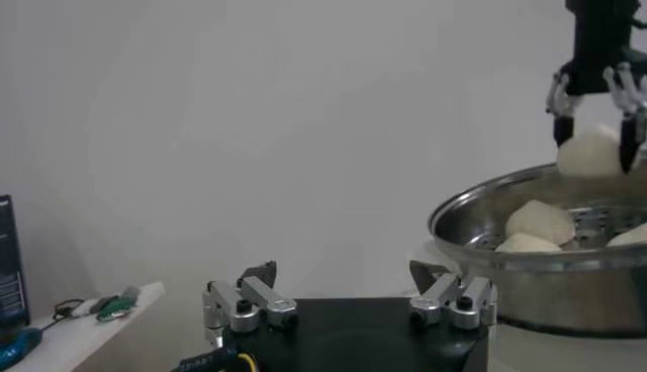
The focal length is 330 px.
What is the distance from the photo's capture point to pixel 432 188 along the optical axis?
67.3 centimetres

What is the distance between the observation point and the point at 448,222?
0.45 meters

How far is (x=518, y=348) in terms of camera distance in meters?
0.31

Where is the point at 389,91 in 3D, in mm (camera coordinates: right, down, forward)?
(123, -190, 646)

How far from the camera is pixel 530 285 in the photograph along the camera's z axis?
10.78 inches

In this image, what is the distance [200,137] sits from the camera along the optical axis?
67.5 cm

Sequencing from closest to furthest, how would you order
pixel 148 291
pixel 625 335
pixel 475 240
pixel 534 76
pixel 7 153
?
pixel 625 335 → pixel 475 240 → pixel 148 291 → pixel 534 76 → pixel 7 153

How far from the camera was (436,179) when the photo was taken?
2.194 feet

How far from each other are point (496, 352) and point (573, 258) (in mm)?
139

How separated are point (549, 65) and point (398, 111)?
292mm

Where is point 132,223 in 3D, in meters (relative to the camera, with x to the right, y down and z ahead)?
(-0.416, 0.075, 0.708)

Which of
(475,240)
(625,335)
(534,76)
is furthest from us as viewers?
(534,76)

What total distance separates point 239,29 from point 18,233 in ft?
2.13

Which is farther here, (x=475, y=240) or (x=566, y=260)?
(x=475, y=240)

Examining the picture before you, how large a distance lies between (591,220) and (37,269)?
1.04 m

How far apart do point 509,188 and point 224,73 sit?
55.0 cm

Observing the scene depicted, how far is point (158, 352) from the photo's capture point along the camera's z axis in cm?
75.2

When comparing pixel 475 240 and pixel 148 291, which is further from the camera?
pixel 148 291

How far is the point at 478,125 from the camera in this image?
2.122 feet

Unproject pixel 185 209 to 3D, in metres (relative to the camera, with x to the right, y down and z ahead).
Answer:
(-0.298, 0.044, 0.699)

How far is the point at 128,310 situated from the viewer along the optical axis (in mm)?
510

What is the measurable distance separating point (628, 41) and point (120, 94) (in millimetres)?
802

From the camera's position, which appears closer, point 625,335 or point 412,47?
point 625,335
